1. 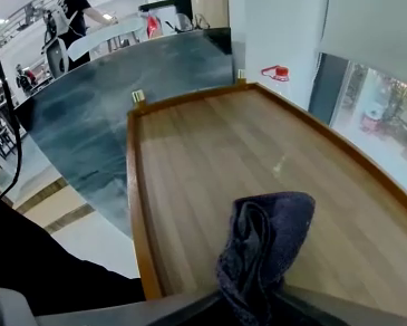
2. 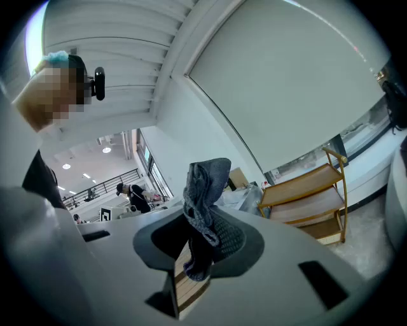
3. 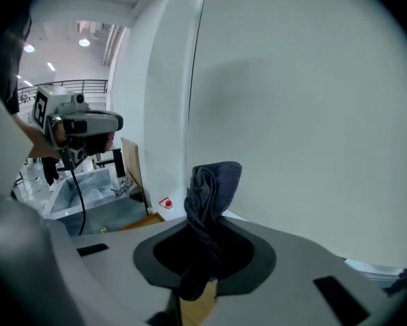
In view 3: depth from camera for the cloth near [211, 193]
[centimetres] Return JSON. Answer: {"value_cm": 9.6}
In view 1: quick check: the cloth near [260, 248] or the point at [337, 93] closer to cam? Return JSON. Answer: {"value": "cloth near [260, 248]"}
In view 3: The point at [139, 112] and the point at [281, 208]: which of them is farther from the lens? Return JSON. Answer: {"value": "point at [139, 112]"}
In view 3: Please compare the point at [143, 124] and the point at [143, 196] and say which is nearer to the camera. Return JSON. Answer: {"value": "point at [143, 124]"}
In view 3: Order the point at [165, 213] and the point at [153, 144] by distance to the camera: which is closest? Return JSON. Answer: {"value": "point at [153, 144]"}
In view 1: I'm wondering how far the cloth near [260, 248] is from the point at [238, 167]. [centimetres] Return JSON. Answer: {"value_cm": 13.2}
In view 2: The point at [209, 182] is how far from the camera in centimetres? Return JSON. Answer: {"value_cm": 9.7}
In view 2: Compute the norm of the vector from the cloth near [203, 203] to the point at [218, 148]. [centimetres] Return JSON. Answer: {"value_cm": 109.8}
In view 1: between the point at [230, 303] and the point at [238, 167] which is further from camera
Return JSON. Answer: {"value": "point at [238, 167]"}
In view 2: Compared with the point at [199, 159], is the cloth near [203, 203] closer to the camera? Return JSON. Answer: {"value": true}
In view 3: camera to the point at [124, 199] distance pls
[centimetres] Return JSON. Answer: {"value_cm": 40.0}
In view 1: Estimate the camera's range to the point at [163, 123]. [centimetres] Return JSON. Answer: {"value_cm": 32.2}
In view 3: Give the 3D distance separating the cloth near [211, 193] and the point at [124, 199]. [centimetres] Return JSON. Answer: {"value_cm": 49.5}
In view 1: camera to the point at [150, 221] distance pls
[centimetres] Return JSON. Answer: {"value_cm": 16.9}
